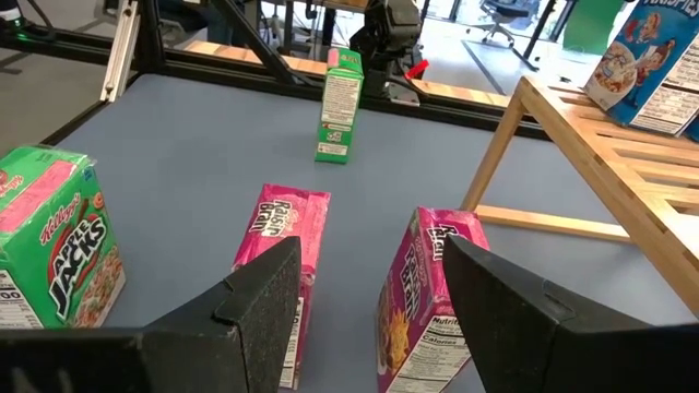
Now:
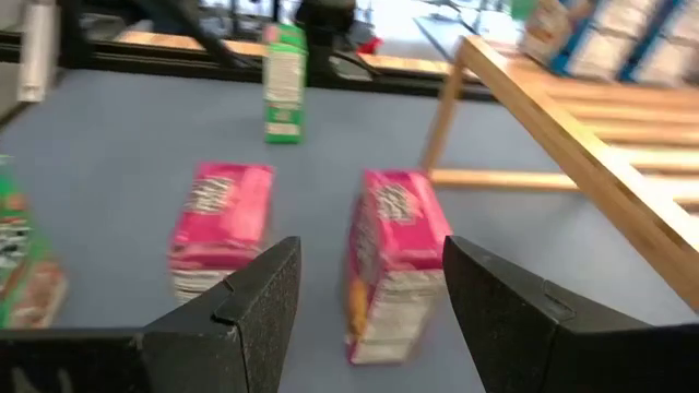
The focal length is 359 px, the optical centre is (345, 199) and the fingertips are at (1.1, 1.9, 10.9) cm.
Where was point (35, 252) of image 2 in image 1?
[104, 247]
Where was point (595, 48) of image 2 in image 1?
[668, 106]
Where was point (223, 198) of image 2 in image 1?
[285, 222]
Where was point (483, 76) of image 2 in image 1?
[543, 122]
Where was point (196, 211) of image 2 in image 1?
[259, 232]
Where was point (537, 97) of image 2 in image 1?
[600, 150]
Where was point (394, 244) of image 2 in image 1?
[443, 286]
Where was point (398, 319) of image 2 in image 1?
[438, 360]
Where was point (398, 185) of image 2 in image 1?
[450, 225]
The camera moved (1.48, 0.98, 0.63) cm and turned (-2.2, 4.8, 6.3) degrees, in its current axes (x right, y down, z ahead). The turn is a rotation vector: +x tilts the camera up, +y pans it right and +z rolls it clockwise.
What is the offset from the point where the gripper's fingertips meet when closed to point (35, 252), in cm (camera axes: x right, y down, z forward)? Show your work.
Same point in image 1: (104, 247)
Lens distortion: small
With the camera's turn undone = (104, 247) rotated by (2.2, -4.8, -6.3) degrees = (66, 265)
Shift in x = 66 − 35 = 31 px
Pixels from centre = 66 − 345 = -279 px
Depth = (focal length × move right − pixels from centre × move ahead) / shift = (359 × 1.48 − (-279) × 0.63) / 31 = (531.32 − (-175.77)) / 31 = 707.09 / 31 = 22.8 cm
Right of the camera ≈ -20.0 cm
Down from the camera ≈ 3.4 cm
From the fingertips = (right, down, depth) − fingertips = (-20.0, 3.4, 22.8) − (1.1, 1.9, 10.9) = (-21.1, 1.5, 11.9) cm
Is that point where the fingertips would close? no
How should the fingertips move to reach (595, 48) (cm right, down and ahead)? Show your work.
Same point in image 1: (668, 106)
Lens distortion: small
With the camera's turn undone = (668, 106) rotated by (2.2, -4.8, -6.3) degrees = (609, 66)
Shift in y = 66 − 48 = 18 px
Pixels from centre = 66 − 199 = -133 px
Depth = (focal length × move down − pixels from centre × move ahead) / shift = (359 × 0.98 − (-133) × 0.63) / 18 = (351.82 − (-83.79)) / 18 = 435.61 / 18 = 24.2 cm
Right of the camera ≈ 17.1 cm
Down from the camera ≈ -10.3 cm
From the fingertips = (right, down, depth) − fingertips = (17.1, -10.3, 24.2) − (1.1, 1.9, 10.9) = (16.0, -12.2, 13.3) cm
Is that point where the fingertips would close? no
